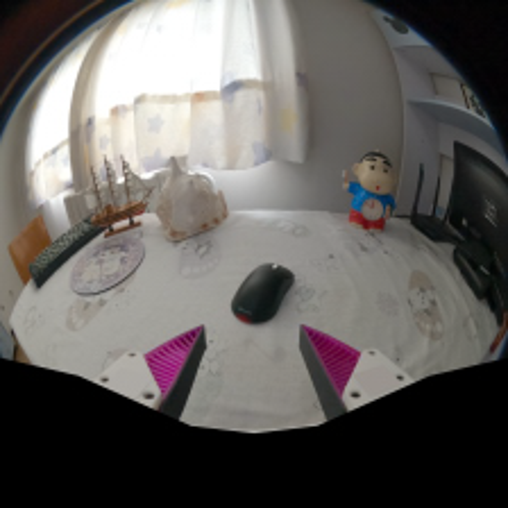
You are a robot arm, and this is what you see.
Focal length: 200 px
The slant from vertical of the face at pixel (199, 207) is 4 degrees.
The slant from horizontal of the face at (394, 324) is 0 degrees.
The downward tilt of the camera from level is 35 degrees.
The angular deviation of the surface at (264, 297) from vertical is 65 degrees.
